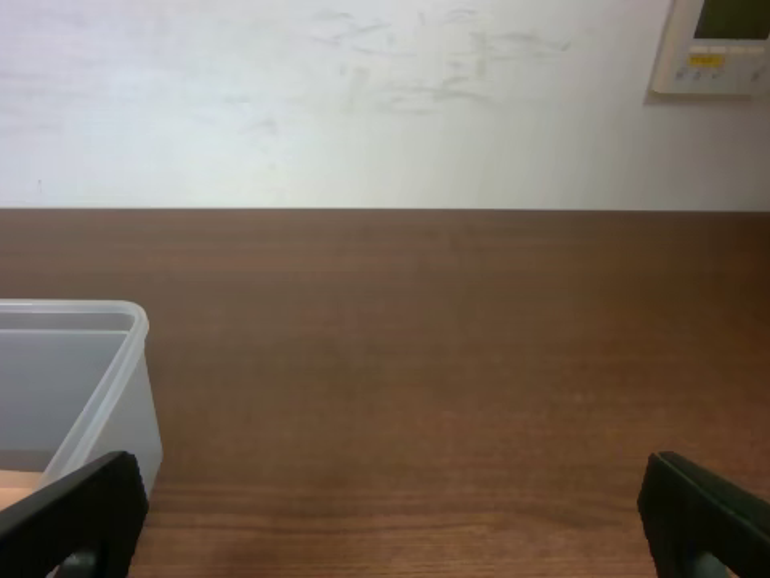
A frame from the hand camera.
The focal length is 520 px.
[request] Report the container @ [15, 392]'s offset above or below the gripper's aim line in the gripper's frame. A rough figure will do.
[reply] down 10 centimeters
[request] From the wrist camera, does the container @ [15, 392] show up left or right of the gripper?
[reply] left
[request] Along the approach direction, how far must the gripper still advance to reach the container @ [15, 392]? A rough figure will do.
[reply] 16 centimeters
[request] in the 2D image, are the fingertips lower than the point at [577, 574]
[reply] no
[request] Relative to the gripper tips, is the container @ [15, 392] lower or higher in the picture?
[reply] higher
